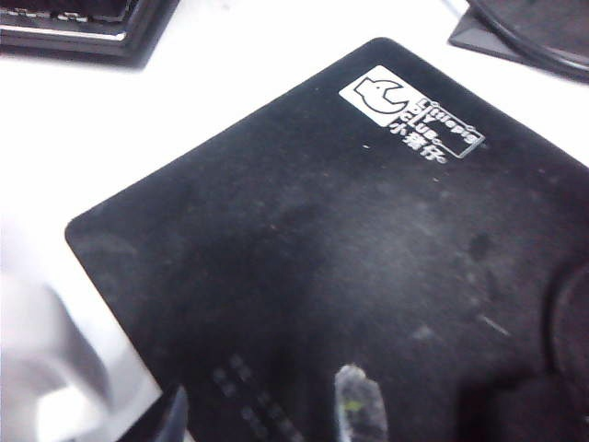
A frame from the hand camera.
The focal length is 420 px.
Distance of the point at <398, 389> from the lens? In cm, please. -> 15.5 cm
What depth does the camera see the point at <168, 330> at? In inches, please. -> 6.5 in
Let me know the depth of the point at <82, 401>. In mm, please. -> 153 mm
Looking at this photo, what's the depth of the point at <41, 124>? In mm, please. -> 222 mm
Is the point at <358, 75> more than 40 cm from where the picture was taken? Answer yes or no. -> no
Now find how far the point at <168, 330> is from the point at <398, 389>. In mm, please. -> 91 mm
